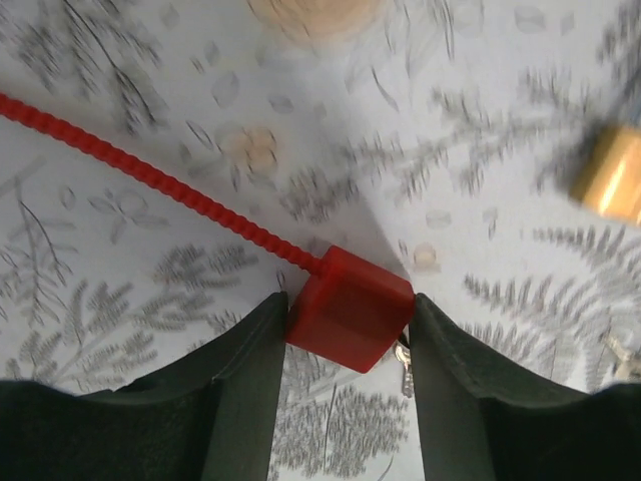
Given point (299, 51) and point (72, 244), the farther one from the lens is point (72, 244).
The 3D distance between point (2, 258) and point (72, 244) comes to 2 centimetres.
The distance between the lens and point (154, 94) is 12 centimetres.
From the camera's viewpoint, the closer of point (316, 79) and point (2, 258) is point (316, 79).
